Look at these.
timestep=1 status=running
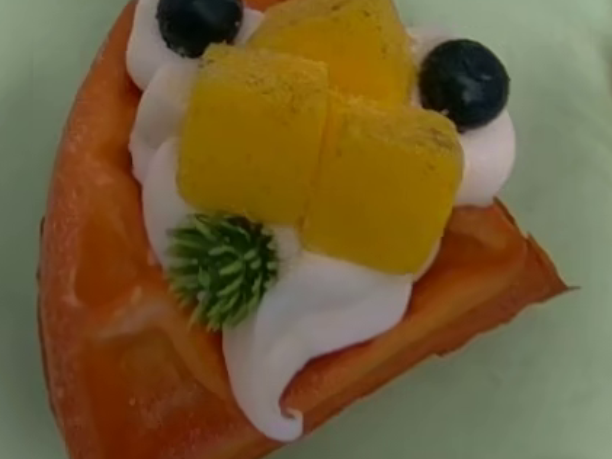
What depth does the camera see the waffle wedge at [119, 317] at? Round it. around 5 in
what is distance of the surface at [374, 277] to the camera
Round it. around 5 in
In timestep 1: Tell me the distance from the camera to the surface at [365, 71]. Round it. around 5 in
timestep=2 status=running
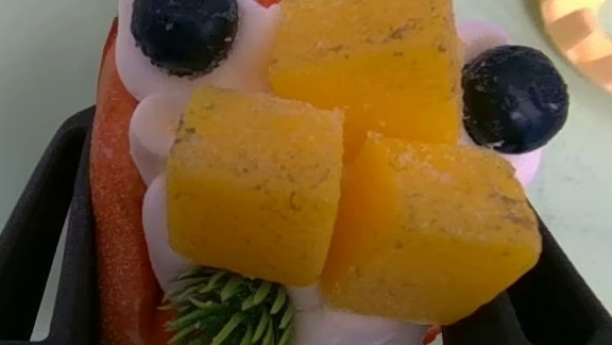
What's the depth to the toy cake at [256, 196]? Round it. around 3 in
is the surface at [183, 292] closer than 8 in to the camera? yes
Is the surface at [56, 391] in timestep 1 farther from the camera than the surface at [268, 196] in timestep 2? yes
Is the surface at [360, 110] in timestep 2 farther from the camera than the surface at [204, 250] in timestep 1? no
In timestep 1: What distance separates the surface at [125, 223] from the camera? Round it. around 6 in
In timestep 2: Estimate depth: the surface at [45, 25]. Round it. around 6 in
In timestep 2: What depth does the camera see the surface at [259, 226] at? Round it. around 3 in
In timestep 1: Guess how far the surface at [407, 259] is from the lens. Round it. around 5 in
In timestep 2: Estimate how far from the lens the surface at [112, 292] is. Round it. around 4 in
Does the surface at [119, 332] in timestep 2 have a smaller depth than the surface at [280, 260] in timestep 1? yes
